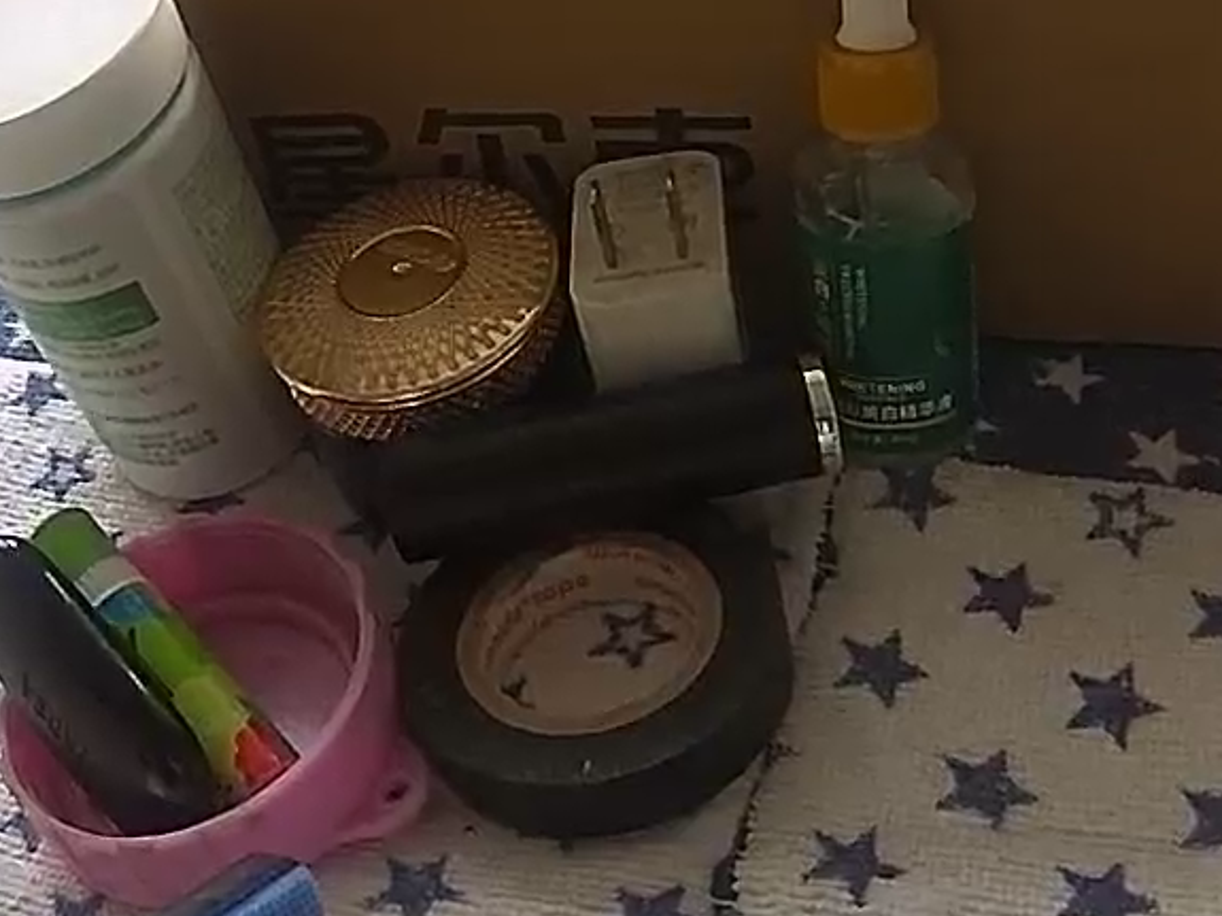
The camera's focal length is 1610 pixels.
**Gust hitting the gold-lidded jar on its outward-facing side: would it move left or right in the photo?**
right

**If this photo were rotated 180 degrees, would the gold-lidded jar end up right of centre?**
yes

